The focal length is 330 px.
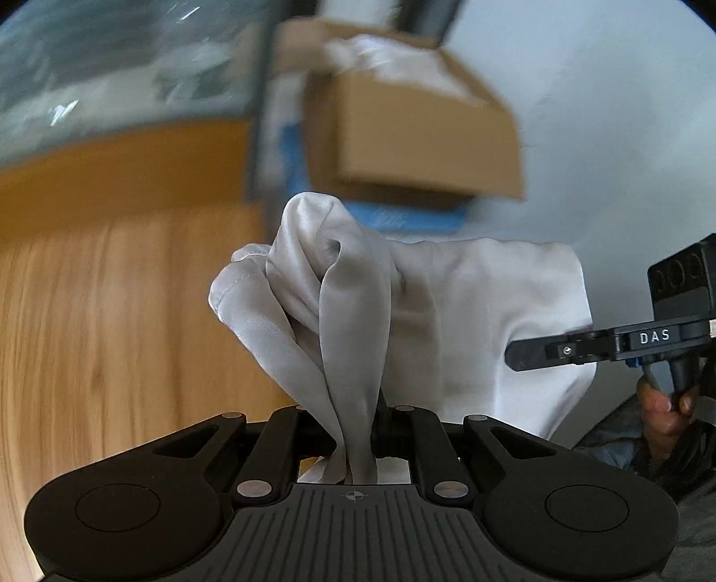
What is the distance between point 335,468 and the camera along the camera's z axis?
10.0 centimetres

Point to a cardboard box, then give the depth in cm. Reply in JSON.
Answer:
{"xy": [415, 130], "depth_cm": 33.9}

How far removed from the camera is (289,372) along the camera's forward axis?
9.9cm

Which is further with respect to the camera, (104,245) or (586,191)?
(586,191)

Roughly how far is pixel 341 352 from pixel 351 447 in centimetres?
3.1

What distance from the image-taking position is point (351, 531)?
0.153ft

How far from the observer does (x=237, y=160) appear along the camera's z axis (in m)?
0.32

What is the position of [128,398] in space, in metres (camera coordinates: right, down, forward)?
(-0.217, 0.089, 0.255)

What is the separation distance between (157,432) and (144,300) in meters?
0.14

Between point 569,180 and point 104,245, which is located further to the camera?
point 569,180

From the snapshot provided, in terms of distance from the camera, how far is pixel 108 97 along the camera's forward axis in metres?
0.20

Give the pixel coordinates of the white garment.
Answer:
[470, 323]

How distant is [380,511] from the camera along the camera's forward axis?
0.170 ft

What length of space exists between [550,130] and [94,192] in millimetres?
685

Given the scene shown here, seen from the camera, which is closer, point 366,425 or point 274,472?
point 274,472

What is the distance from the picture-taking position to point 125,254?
31.4 cm

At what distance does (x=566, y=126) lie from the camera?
428 mm

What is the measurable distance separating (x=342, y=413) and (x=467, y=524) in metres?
0.06

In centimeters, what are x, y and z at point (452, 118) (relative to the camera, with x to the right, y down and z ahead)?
(11.9, -23.1, 35.5)
